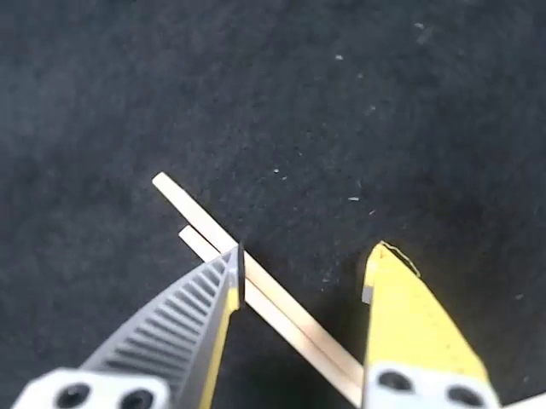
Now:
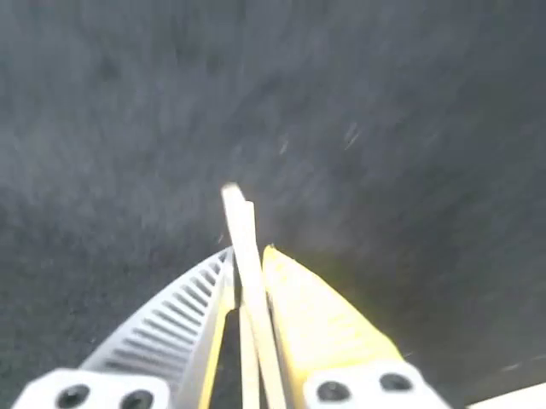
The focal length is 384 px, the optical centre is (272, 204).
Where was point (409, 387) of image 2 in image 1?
on the gripper
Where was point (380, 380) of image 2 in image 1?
on the gripper
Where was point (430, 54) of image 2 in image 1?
out of view
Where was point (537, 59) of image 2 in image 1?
out of view
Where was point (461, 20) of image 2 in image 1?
out of view
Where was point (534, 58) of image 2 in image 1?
out of view
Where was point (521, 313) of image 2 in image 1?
out of view
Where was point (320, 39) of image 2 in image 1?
out of view
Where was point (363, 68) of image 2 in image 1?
out of view
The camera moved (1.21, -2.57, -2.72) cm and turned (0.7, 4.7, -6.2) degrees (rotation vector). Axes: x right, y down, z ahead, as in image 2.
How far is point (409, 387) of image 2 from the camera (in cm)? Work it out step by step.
Same point in image 1: it moves with the camera, so can't triangulate
Depth ≈ 7.6 cm
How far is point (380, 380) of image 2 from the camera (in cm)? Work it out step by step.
Same point in image 1: it moves with the camera, so can't triangulate
Depth ≈ 7.6 cm
